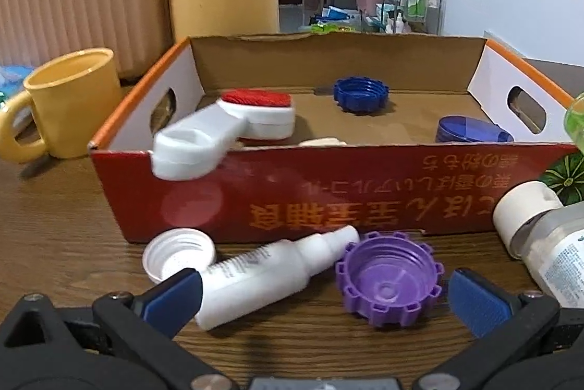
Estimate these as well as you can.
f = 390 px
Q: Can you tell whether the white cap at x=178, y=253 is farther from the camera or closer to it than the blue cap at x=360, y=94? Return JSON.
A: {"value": "closer"}
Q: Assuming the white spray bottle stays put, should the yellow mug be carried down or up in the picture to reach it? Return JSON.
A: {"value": "down"}
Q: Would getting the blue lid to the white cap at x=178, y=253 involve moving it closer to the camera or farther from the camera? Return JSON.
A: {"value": "closer"}
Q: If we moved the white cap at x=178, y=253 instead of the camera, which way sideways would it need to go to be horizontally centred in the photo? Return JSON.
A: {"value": "right"}
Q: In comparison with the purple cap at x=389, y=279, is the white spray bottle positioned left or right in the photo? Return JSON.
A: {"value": "left"}
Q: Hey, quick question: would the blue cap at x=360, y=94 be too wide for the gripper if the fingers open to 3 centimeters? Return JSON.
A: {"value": true}
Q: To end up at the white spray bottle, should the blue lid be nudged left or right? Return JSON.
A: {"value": "left"}
